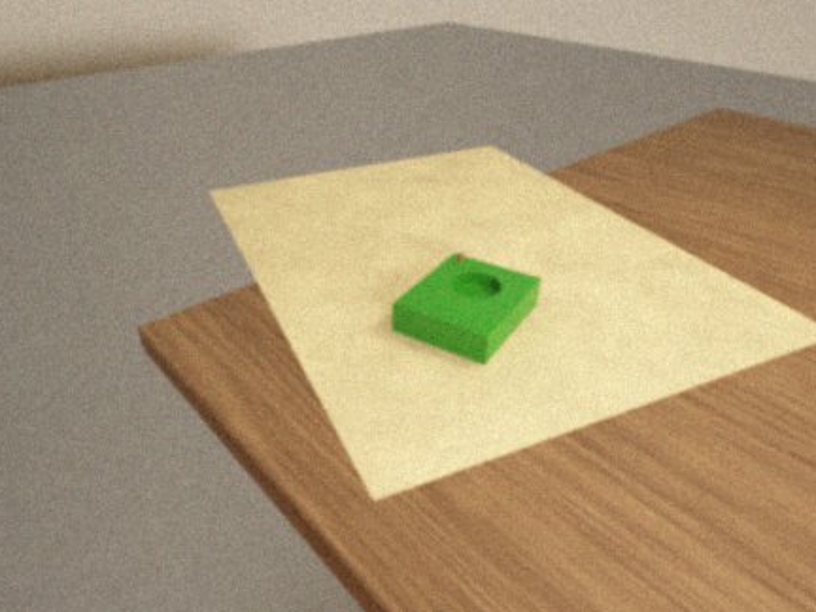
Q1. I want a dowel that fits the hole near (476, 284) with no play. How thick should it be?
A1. about 44mm

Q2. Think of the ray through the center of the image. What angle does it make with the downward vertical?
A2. about 57 degrees

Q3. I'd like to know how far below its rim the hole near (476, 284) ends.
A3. about 11mm

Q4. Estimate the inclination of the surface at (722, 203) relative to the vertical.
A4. about 90 degrees

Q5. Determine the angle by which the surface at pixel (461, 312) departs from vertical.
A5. about 90 degrees

